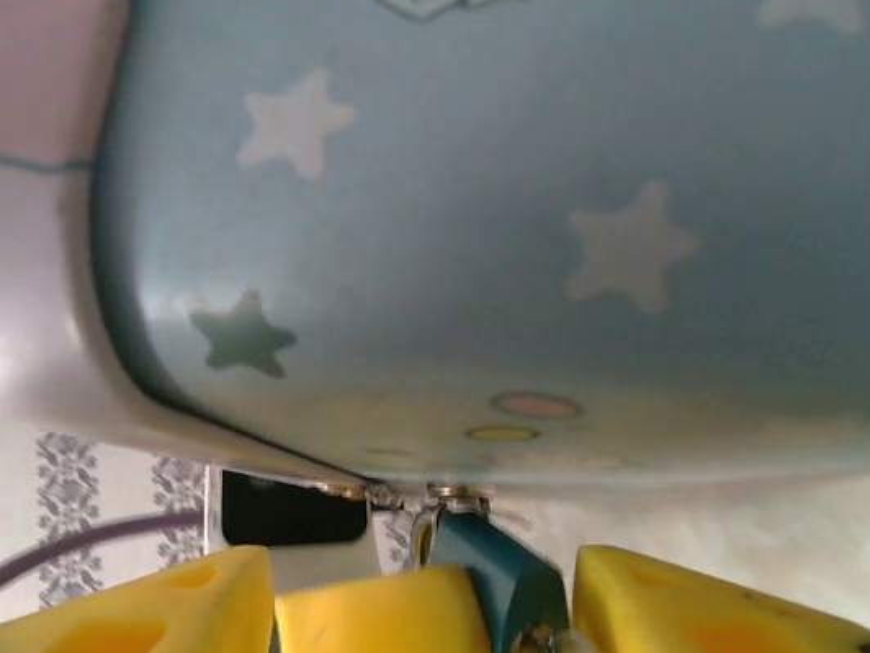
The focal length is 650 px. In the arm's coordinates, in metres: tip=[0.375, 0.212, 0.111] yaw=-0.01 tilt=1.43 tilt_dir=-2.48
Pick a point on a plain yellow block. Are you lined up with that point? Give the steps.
Plain yellow block: at (370, 639)
Spot straight below the gripper: (433, 575)
Offset right in the picture: about 0.006 m (measured in the arm's xy plane; from this camera angle, the point appears left of the landing spot)
Offset up in the picture: about -0.007 m
Picture right, in the arm's axes = (cos(yaw), sin(yaw)) = (cos(-0.01), sin(-0.01)) = (1.000, -0.010)
Picture up, in the arm's axes = (-sin(yaw), cos(yaw)) = (0.010, 1.000)
Move = offset right * picture right + offset up * picture up = 0.006 * (1.000, -0.010) + (-0.007) * (0.010, 1.000) = (0.006, -0.007) m
Target = tip + move = (0.375, 0.212) + (0.006, -0.007) = (0.381, 0.205) m
Length of the move = sqrt(0.006^2 + (-0.007)^2) = 0.009 m
Lined up (within 0.02 m)? 0.009 < 0.02, so yes
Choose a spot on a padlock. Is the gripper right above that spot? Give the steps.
Padlock: at (494, 589)
Spot straight below the gripper: (433, 575)
Offset right in the picture: about 0.004 m
Offset up in the picture: about 0.002 m
Picture right, in the arm's axes = (cos(yaw), sin(yaw)) = (cos(-0.01), sin(-0.01)) = (1.000, -0.010)
Picture up, in the arm's axes = (-sin(yaw), cos(yaw)) = (0.010, 1.000)
Move = offset right * picture right + offset up * picture up = 0.004 * (1.000, -0.010) + 0.002 * (0.010, 1.000) = (0.004, 0.002) m
Target = tip + move = (0.375, 0.212) + (0.004, 0.002) = (0.379, 0.214) m
Length of the move = sqrt(0.004^2 + 0.002^2) = 0.004 m
Lined up (within 0.02 m)? 0.004 < 0.02, so yes
